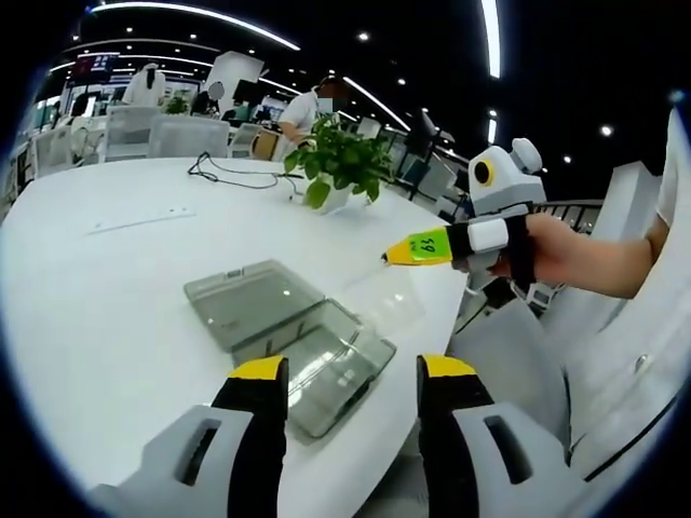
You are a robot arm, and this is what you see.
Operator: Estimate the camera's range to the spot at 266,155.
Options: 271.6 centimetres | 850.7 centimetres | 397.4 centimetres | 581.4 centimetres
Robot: 397.4 centimetres
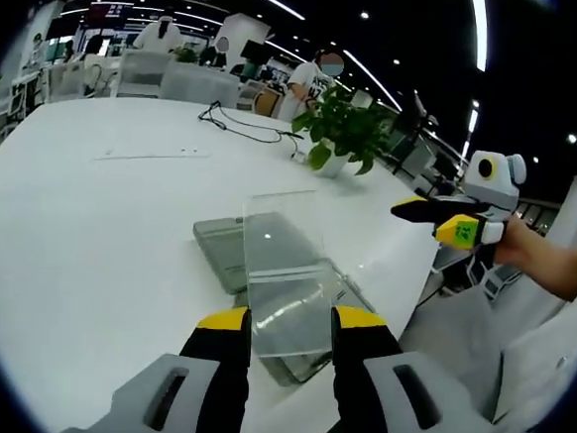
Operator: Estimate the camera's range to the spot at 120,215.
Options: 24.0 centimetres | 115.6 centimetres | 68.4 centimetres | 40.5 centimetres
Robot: 24.0 centimetres
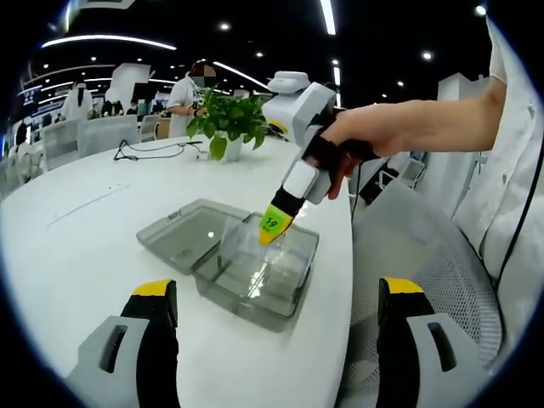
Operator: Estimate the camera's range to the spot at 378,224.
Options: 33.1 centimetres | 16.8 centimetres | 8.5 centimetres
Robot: 33.1 centimetres
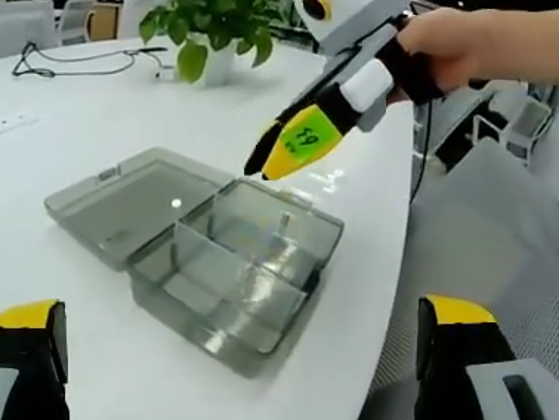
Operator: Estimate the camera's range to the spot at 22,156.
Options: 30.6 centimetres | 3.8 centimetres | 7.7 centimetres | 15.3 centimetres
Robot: 30.6 centimetres
